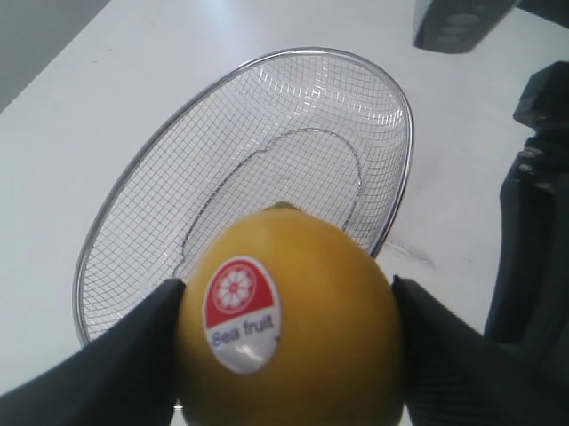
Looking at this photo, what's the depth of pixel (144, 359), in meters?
Maybe 0.083 m.
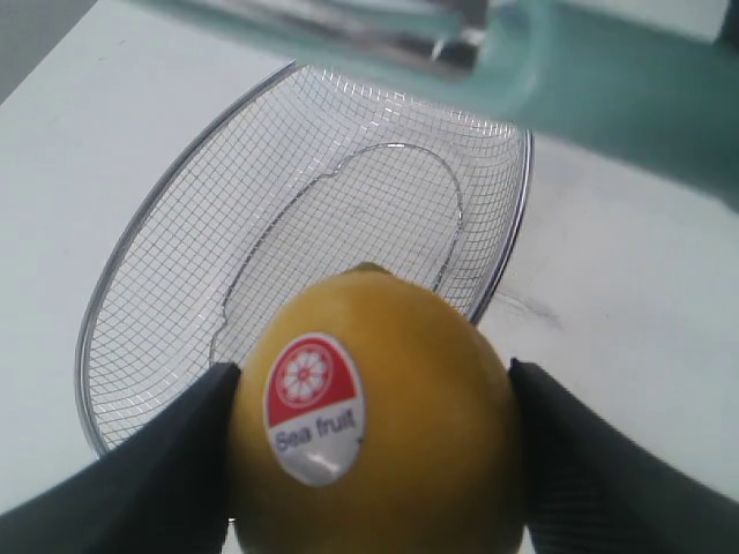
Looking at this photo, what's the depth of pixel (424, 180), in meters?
Maybe 0.387 m.
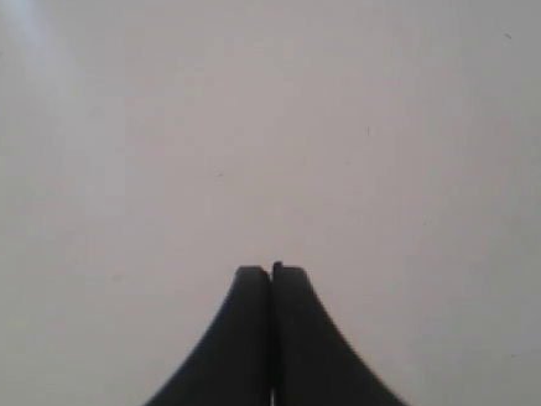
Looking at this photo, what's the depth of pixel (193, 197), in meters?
Maybe 0.312 m.
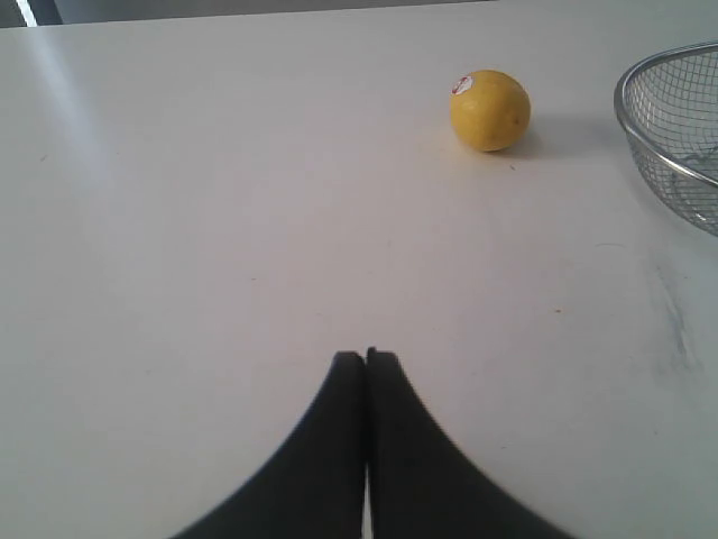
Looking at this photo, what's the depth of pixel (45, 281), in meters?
Maybe 0.320 m.
